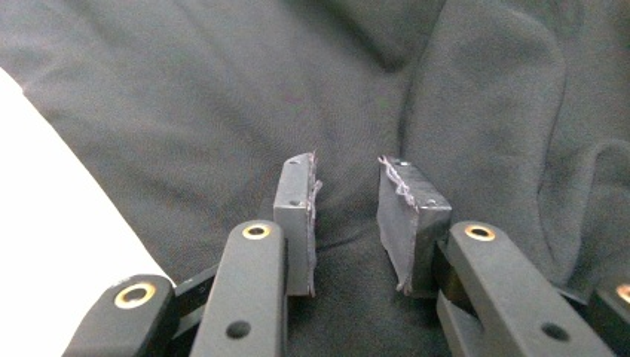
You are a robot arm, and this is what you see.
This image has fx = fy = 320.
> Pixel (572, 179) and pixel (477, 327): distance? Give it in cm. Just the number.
10.0
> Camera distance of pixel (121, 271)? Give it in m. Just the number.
0.116
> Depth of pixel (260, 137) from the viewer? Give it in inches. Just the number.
5.7
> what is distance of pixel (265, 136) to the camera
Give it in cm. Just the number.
14.4
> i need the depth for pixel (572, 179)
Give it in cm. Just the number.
12.8
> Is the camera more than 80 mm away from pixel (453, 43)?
Yes.
